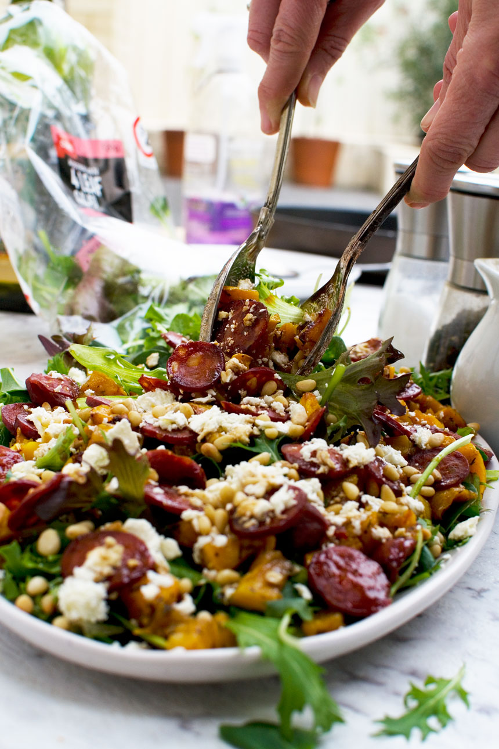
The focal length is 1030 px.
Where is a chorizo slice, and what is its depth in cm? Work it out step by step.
Position in the image: (126, 562)
Edge pixels: (64, 551), (153, 561)
Size in the image = √((153 − 64)² + (561 − 551)²) = 90 px
True size ≈ 3.3 cm
Depth = focal length × true size / size in the image = 1030 × 3.3 / 90 = 37.8 cm
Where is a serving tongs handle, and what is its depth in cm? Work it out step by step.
Position in the image: (260, 230)
Edge pixels: (208, 338), (295, 93)
Size in the image = √((295 − 208)² + (338 − 93)²) = 260 px
True size ≈ 13.3 cm
Depth = focal length × true size / size in the image = 1030 × 13.3 / 260 = 52.7 cm
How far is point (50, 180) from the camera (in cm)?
62.3
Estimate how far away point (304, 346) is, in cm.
49.8
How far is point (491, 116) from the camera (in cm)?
44.6
